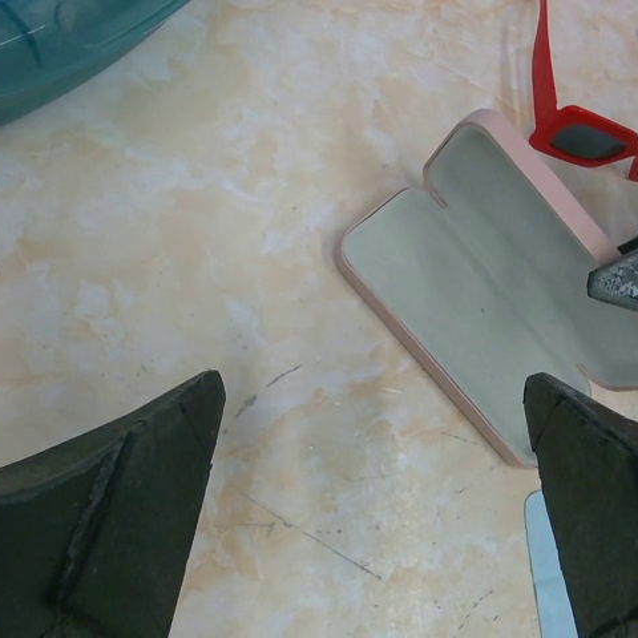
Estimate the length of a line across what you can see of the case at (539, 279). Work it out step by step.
Actual span ≈ 11.0 cm
Opposite edges: (430, 374), (599, 228)
Span in pixels = √((599 - 430)² + (374 - 228)²) = 223 px
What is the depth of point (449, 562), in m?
0.26
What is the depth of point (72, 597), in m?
0.08
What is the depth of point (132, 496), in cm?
9.5
